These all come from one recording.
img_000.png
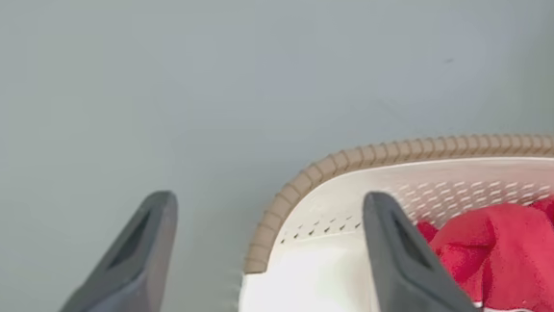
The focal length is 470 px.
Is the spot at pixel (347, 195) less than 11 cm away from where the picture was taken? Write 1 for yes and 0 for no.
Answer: 0
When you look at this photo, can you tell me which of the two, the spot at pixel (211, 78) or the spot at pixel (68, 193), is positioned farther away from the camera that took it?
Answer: The spot at pixel (211, 78).
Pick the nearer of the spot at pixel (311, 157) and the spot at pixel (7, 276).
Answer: The spot at pixel (7, 276).
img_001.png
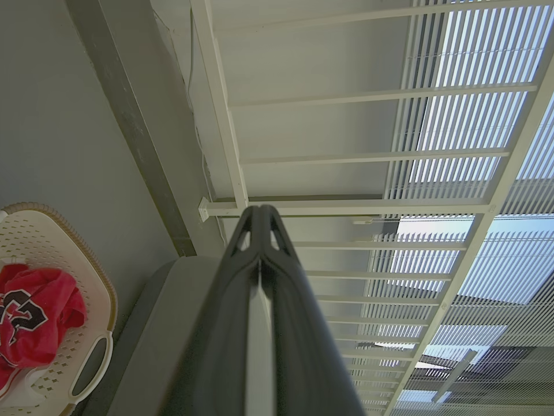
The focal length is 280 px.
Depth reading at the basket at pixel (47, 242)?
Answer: Around 38.4 cm.
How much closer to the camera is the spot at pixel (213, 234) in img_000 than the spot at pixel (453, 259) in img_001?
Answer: 86.5 cm.
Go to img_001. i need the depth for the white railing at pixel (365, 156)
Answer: Around 87.3 cm.
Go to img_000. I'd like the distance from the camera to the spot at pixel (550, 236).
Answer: Around 25.2 cm.
